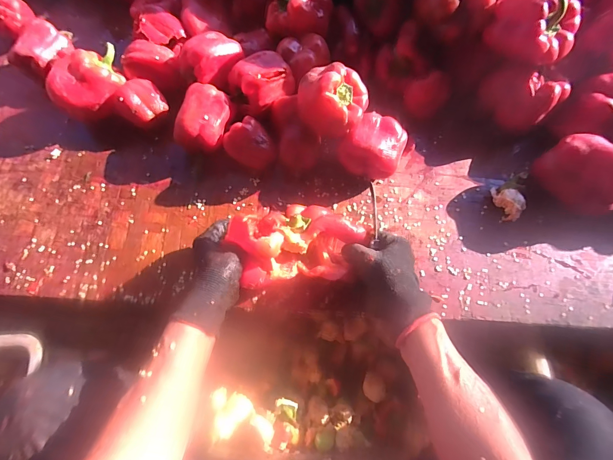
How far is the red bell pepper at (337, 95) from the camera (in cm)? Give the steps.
Endpoints: (334, 62), (333, 138)
Real span ≈ 10.1 cm
Span in the image = sqrt((334 - 333)^2 + (138 - 62)^2) = 76 px
Focal length ≈ 330 px
Distance = focal length * real span / span in the image = 330 * 10.1 / 76 = 43.9 cm
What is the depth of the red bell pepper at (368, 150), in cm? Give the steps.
Endpoints: (388, 116), (363, 177)
Real span ≈ 9.5 cm
Span in the image = sqrt((388 - 363)^2 + (177 - 116)^2) = 66 px
Distance = focal length * real span / span in the image = 330 * 9.5 / 66 = 47.5 cm
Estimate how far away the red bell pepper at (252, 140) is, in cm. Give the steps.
Endpoints: (231, 125), (270, 164)
Real span ≈ 8.2 cm
Span in the image = sqrt((270 - 231)^2 + (164 - 125)^2) = 55 px
Distance = focal length * real span / span in the image = 330 * 8.2 / 55 = 49.2 cm
